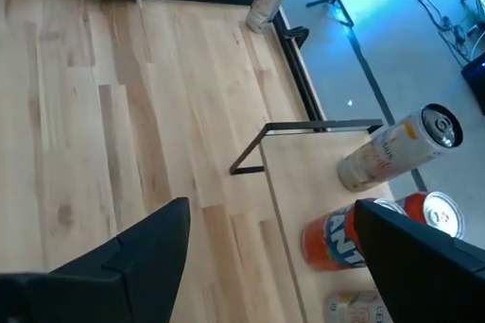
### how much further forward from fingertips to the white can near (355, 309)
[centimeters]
14.0

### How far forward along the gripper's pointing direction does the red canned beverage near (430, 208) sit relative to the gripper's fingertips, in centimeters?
18.4

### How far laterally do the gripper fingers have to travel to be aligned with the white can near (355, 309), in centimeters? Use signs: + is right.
+9.5

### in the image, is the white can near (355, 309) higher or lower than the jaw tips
lower

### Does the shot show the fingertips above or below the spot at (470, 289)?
above

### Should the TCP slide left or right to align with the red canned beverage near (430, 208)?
right

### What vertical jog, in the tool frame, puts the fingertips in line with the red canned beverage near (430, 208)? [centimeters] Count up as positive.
-10.5

